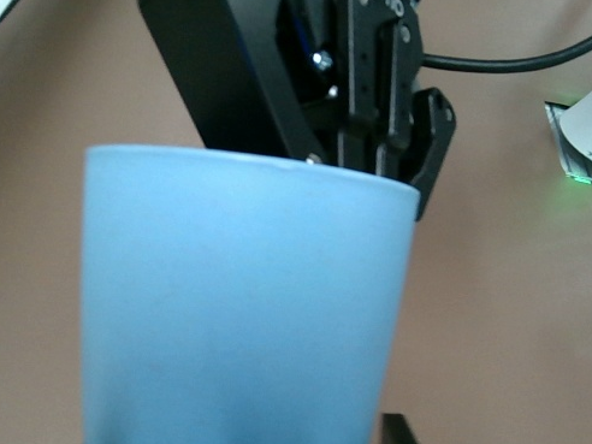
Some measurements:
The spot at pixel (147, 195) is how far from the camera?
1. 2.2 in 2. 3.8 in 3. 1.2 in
2

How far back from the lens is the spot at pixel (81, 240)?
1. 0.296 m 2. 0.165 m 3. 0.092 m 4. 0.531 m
4

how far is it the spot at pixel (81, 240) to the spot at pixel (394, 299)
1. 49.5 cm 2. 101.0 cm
1

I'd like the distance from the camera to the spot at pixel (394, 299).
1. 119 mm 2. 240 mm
1

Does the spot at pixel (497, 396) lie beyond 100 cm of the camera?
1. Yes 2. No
2

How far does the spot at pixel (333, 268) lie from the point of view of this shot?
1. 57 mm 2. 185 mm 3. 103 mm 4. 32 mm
3

